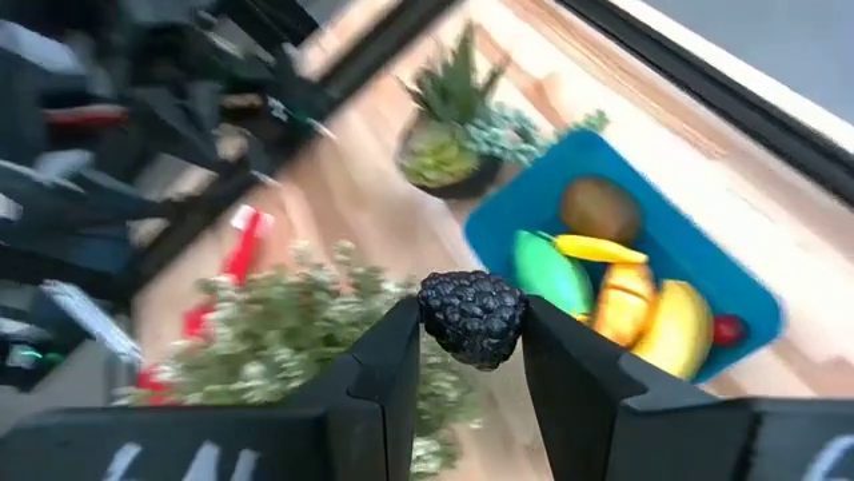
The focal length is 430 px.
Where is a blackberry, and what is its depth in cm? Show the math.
Position in the image: (473, 306)
Opposite edges: (418, 294), (520, 335)
Apparent size = sqrt((520 - 418)**2 + (335 - 294)**2) = 110 px
True size ~ 2.6 cm
Distance = focal length * true size / apparent size = 430 * 2.6 / 110 = 10.2 cm
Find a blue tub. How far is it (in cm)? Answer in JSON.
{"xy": [686, 258], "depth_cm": 30.1}
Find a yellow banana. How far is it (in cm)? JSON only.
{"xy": [674, 342], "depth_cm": 27.8}
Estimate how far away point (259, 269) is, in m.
0.556
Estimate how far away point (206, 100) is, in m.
0.362
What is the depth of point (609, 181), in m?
0.328
